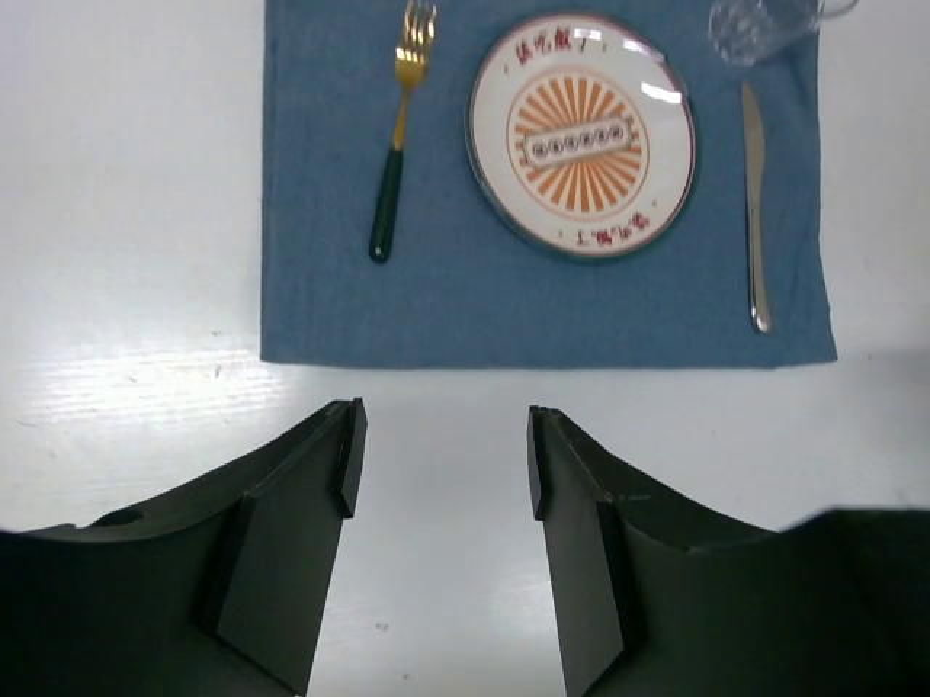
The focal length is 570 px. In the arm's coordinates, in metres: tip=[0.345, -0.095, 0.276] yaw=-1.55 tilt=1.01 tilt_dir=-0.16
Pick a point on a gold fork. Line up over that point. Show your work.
Gold fork: pixel (417, 35)
Going straight down, the gripper lands at: (355, 411)
Error right in the picture ≈ 0.037 m
Error up in the picture ≈ 0.281 m
Picture right, in the arm's axes = (cos(yaw), sin(yaw)) = (cos(-1.55), sin(-1.55)) = (0.021, -1.000)
Picture up, in the arm's axes = (-sin(yaw), cos(yaw)) = (1.000, 0.021)
Move = error right × picture right + error up × picture up = 0.037 × (0.021, -1.000) + 0.281 × (1.000, 0.021) = (0.282, -0.031) m
Target = tip + move = (0.345, -0.095) + (0.282, -0.031) = (0.627, -0.126) m
Distance to move = √(0.282² + (-0.031)²) = 0.284 m
Lined up to begin with (within 0.02 m)? 0.284 ≥ 0.02, so no
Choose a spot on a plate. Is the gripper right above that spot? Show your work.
Plate: pixel (579, 127)
Going straight down, the gripper lands at: (355, 411)
Error right in the picture ≈ 0.170 m
Error up in the picture ≈ 0.229 m
Picture right, in the arm's axes = (cos(yaw), sin(yaw)) = (cos(-1.55), sin(-1.55)) = (0.021, -1.000)
Picture up, in the arm's axes = (-sin(yaw), cos(yaw)) = (1.000, 0.021)
Move = error right × picture right + error up × picture up = 0.170 × (0.021, -1.000) + 0.229 × (1.000, 0.021) = (0.233, -0.165) m
Target = tip + move = (0.345, -0.095) + (0.233, -0.165) = (0.578, -0.260) m
Distance to move = √(0.233² + (-0.165)²) = 0.286 m
Lined up (within 0.02 m)? 0.286 ≥ 0.02, so no
